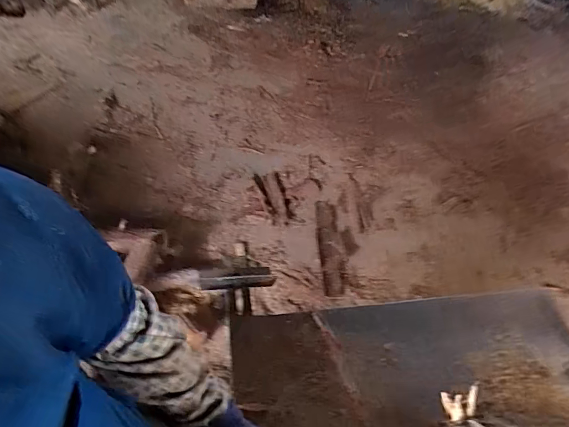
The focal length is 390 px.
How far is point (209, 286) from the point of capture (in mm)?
799

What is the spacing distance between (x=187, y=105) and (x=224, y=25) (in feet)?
2.113

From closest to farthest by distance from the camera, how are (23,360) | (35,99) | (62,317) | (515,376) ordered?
(23,360) < (62,317) < (515,376) < (35,99)

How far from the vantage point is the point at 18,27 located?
2.136 m

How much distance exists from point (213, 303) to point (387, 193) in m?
1.016

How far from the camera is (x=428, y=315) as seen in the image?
80.4cm

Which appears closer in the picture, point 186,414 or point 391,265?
point 186,414

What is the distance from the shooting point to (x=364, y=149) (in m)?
2.088

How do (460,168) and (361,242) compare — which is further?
(460,168)

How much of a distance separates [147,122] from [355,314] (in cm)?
159.0

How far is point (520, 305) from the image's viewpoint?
2.765 ft

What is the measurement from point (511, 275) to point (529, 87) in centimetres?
126.4

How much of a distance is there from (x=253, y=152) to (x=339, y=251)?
68.9 centimetres

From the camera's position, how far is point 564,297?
5.609 ft

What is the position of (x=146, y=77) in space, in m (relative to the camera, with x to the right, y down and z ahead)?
(-0.749, -0.743, 2.113)

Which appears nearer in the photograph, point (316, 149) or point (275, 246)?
point (275, 246)

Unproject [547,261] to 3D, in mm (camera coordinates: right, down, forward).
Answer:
(1224, 226, 1808)

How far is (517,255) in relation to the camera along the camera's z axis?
5.971ft

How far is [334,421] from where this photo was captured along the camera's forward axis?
0.694 meters

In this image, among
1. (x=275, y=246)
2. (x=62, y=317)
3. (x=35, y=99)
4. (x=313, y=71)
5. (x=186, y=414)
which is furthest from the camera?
(x=313, y=71)

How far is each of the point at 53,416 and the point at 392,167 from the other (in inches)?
77.57

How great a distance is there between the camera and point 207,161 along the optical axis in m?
1.929

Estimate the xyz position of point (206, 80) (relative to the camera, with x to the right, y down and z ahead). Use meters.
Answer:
(-0.421, -0.721, 2.102)
